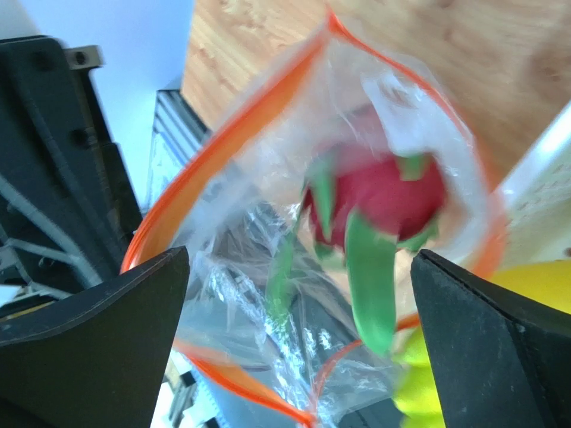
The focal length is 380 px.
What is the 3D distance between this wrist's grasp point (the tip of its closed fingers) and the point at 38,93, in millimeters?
119

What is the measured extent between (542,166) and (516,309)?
3.93 inches

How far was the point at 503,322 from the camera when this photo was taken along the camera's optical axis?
7.9 centimetres

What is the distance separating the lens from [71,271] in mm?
180

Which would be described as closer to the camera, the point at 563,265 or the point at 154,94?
the point at 563,265

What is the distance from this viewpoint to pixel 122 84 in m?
0.59

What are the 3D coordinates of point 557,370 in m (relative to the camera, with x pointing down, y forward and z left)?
(0.026, 0.063, -0.046)

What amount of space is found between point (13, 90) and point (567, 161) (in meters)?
0.23

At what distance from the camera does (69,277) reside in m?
0.18

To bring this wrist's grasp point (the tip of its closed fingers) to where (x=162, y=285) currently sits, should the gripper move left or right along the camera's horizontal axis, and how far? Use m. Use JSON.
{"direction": "left", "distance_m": 0.044}

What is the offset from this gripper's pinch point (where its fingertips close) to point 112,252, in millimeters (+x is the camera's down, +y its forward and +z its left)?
(-2, 2, 72)

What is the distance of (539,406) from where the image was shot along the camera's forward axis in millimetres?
68

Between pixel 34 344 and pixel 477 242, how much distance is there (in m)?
0.18

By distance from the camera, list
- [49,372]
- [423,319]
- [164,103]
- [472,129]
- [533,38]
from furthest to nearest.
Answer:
[164,103] > [472,129] > [533,38] > [423,319] > [49,372]

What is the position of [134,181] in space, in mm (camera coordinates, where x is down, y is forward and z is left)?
(-65, 757, 294)

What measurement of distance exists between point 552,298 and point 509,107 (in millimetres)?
126

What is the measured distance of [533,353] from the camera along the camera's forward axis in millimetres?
69

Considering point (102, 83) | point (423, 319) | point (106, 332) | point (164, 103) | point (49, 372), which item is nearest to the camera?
point (49, 372)

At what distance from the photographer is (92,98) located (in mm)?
167

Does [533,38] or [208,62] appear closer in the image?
[533,38]

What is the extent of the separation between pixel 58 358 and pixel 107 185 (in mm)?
97

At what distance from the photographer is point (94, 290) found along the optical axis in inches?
4.08

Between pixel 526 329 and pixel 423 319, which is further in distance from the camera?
pixel 423 319

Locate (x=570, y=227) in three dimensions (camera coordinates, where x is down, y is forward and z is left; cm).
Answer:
(0.8, 21.9, -16.8)

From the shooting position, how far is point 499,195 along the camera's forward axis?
17.1cm

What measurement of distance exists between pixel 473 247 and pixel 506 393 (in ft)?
0.38

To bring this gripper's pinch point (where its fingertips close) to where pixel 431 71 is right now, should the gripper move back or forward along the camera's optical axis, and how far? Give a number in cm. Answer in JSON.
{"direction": "forward", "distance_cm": 12.1}
